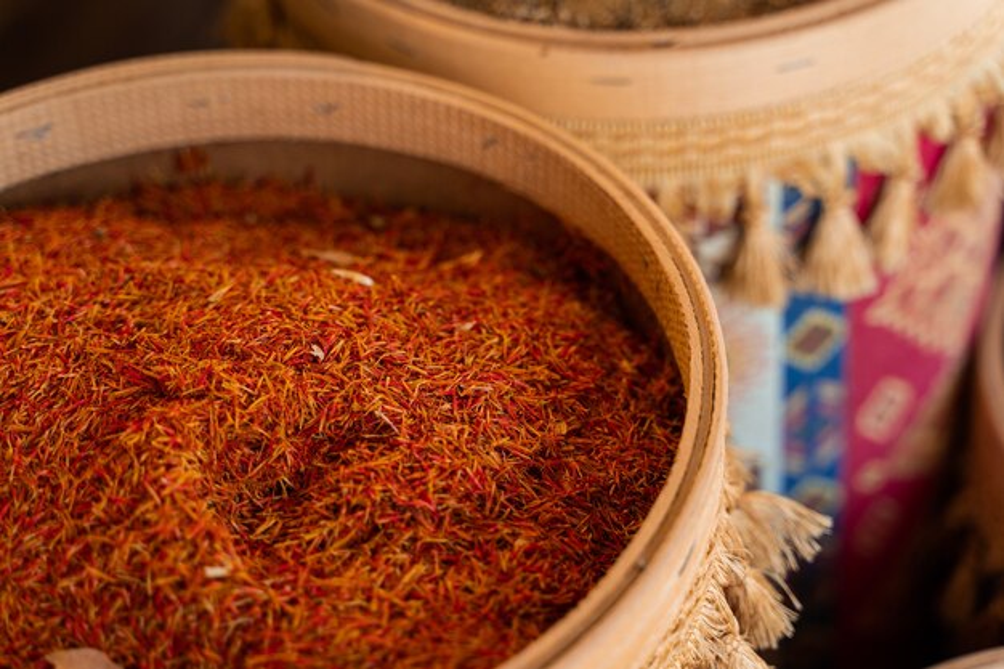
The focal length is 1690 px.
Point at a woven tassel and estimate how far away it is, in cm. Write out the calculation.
Location: (757, 257)
Endpoints: (756, 185), (759, 305)
Apparent span = √((759 - 756)² + (305 - 185)²) = 120 px
Actual span ≈ 6.0 cm
Distance = focal length · actual span / apparent span = 1690 · 6.0 / 120 = 84.5 cm
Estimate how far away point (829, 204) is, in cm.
83.7
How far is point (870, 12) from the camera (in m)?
0.787
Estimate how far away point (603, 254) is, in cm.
77.3
